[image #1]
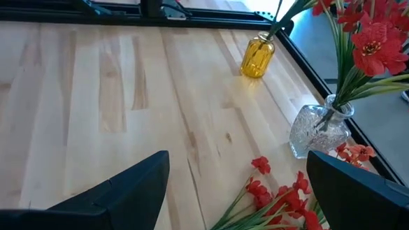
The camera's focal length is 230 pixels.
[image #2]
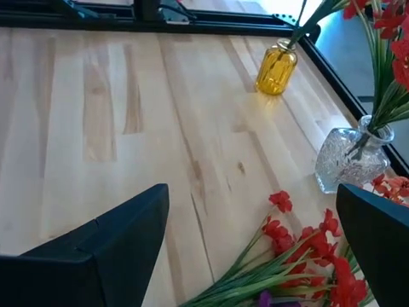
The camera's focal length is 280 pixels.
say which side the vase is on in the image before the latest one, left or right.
right

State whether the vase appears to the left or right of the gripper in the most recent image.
right

